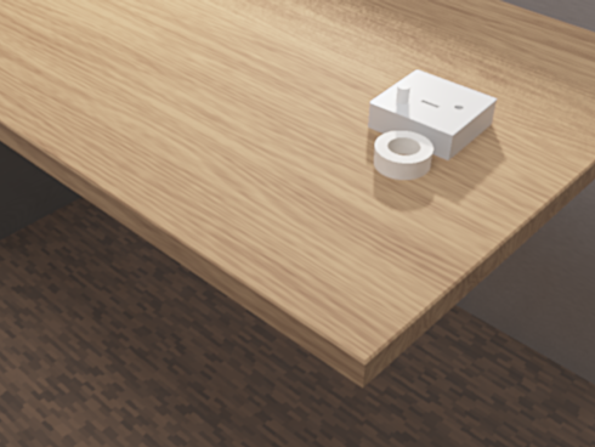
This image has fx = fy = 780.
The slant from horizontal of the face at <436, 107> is 2 degrees.
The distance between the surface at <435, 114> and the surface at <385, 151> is 72 mm.
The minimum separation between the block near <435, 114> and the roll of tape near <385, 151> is 6 mm.
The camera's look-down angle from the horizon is 39 degrees.
